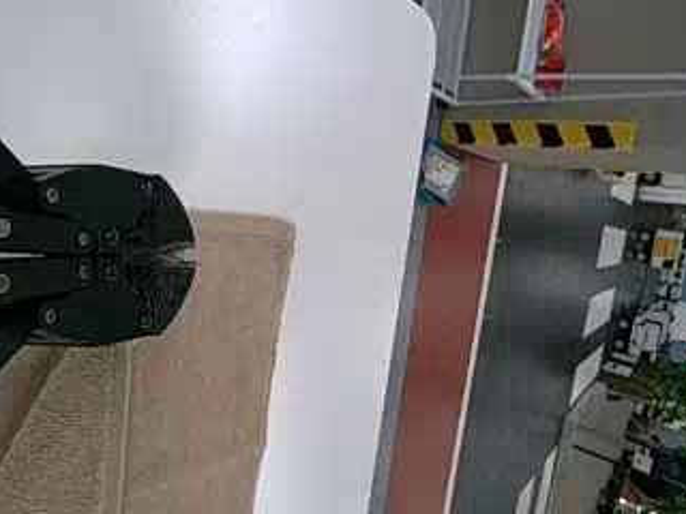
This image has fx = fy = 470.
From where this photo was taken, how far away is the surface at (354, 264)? The depth is 0.49 meters.
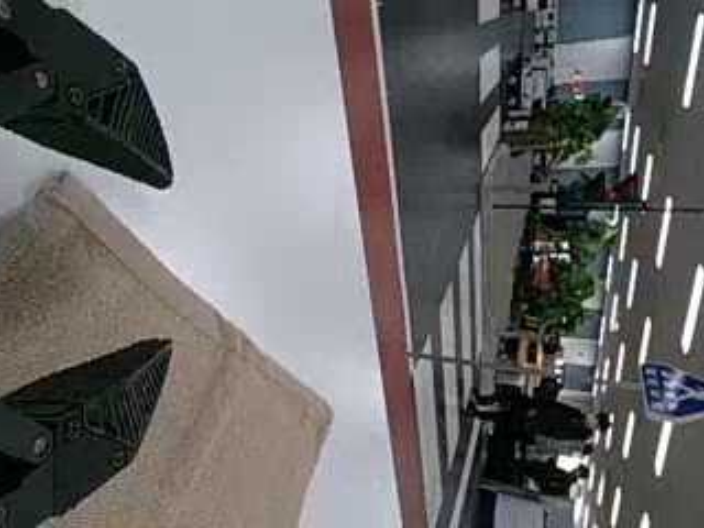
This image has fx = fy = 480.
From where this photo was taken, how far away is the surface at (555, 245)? The depth is 13.00 meters.
